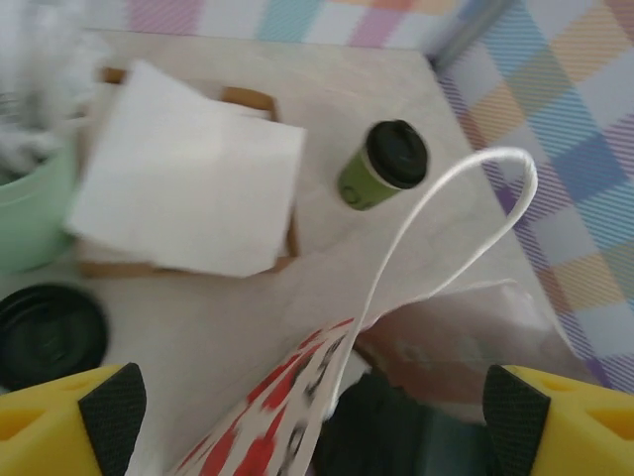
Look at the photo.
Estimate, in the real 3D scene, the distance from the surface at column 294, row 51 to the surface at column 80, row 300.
Approximately 47.7 cm
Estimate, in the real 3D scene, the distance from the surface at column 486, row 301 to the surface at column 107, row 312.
Approximately 32.5 cm
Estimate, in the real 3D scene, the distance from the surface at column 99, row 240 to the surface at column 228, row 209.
Approximately 12.3 cm
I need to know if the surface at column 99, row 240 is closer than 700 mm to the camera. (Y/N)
Y
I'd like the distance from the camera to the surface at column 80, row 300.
Approximately 32.5 cm
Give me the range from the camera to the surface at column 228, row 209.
Approximately 40.2 cm
